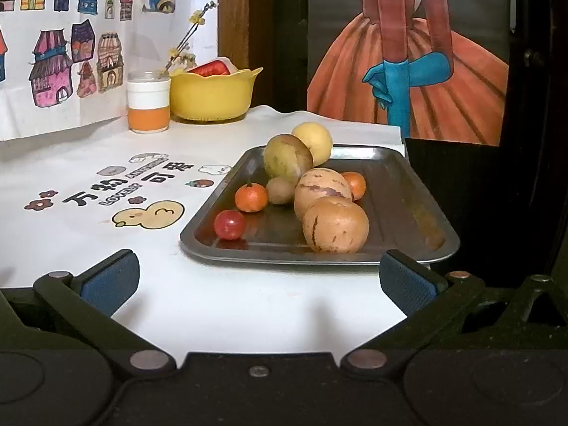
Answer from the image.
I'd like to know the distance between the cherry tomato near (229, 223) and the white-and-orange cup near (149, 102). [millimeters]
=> About 421 millimeters.
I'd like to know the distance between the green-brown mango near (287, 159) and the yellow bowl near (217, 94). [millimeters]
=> About 350 millimeters.
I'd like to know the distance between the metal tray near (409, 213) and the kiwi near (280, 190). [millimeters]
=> About 122 millimeters.
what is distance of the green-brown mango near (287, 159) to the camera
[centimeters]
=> Looks like 37.9 centimeters.
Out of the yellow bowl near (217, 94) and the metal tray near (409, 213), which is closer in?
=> The metal tray is closer to the camera.
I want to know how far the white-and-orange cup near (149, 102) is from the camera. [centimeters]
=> The white-and-orange cup near (149, 102) sits about 63.4 centimeters away.
